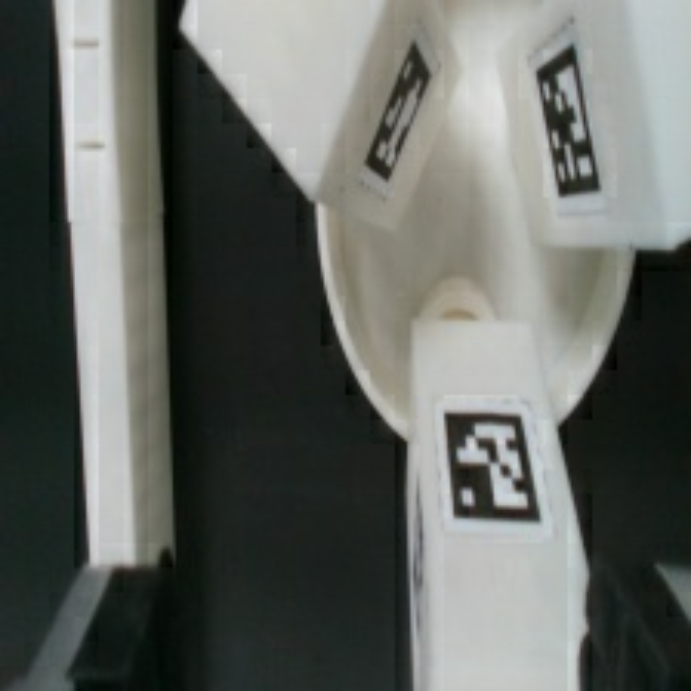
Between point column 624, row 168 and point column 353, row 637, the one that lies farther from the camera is point column 353, row 637.
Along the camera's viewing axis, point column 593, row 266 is 171 mm out.
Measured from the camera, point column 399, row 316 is 185 mm away.
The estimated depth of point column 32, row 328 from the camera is 223 mm.
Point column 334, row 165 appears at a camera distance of 105 mm.
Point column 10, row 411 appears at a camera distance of 231 mm.
